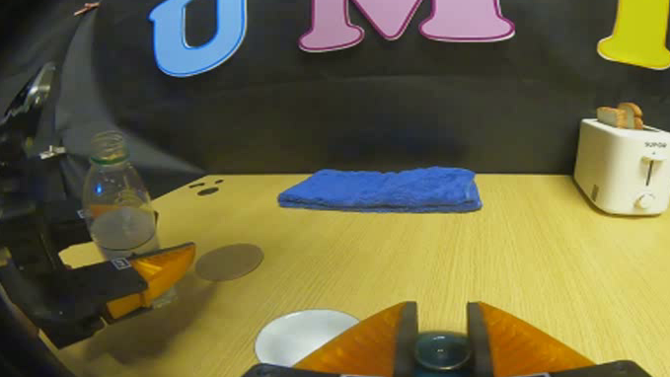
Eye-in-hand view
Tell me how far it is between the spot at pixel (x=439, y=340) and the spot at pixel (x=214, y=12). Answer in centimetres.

86.4 centimetres

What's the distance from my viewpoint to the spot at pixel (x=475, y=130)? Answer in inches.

Its depth is about 23.3 inches.

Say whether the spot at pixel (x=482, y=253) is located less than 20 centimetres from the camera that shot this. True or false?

false

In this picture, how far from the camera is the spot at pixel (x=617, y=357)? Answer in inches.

Depth: 5.6 inches.

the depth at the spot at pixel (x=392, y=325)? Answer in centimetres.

I'd estimate 11.7 centimetres.

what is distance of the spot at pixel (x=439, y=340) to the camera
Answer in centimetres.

I'd say 10.7 centimetres.

